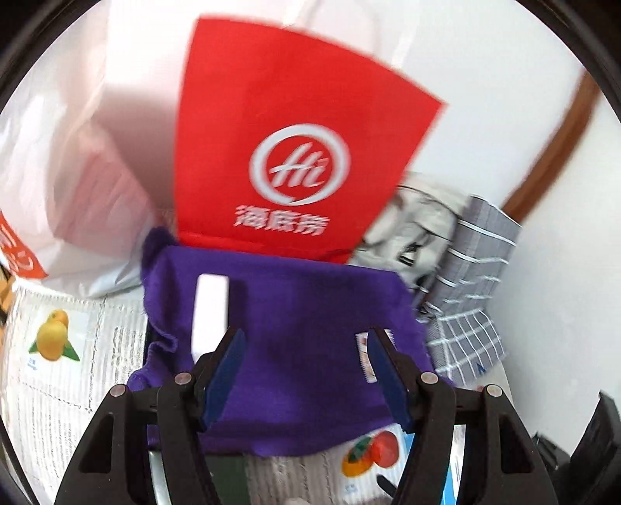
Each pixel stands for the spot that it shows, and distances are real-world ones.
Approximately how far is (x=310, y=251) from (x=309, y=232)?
32mm

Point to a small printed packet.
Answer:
(365, 357)

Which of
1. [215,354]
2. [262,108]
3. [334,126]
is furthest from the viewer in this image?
[334,126]

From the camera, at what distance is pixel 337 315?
304 mm

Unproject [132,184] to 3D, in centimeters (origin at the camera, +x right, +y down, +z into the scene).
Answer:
(-17.0, -8.3, 17.6)

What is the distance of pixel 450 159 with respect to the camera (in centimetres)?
34.6

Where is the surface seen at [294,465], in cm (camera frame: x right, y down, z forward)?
(-1.3, 19.5, 17.9)

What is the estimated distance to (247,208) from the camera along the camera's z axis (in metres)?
0.225

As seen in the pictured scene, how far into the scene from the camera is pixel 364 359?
0.277 metres

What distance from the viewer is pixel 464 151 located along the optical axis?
0.332 m

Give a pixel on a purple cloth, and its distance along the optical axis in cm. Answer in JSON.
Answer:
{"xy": [303, 311], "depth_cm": 29.1}

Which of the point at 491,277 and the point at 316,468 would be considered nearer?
the point at 316,468

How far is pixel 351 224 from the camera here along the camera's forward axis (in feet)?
0.885

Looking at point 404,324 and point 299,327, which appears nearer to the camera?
point 299,327

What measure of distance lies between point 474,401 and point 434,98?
23.5cm

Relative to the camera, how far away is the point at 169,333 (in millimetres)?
194

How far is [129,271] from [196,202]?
0.106m

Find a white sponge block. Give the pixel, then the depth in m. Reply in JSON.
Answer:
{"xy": [210, 307], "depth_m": 0.201}

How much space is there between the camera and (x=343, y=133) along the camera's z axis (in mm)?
177

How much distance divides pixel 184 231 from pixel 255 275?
99 mm
